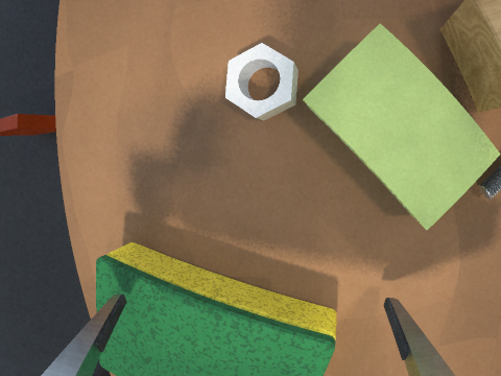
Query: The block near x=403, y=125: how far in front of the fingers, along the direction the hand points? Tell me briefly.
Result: It's 0.3 inches.
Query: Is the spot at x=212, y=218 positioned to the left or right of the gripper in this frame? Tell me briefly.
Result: Hmm, left.
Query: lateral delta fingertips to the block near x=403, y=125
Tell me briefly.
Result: Looks like 2.0 inches to the right.
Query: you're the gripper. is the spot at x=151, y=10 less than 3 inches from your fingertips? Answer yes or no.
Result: no
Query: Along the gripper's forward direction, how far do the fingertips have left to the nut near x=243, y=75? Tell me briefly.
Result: Close to 1.6 inches.
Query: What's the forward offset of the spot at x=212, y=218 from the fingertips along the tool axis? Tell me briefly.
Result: The spot at x=212, y=218: 1.3 inches.
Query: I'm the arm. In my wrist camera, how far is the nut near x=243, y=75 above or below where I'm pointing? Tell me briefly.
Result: You need 3.2 inches up.
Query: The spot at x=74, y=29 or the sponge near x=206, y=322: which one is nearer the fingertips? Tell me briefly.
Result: The sponge near x=206, y=322 is nearest.
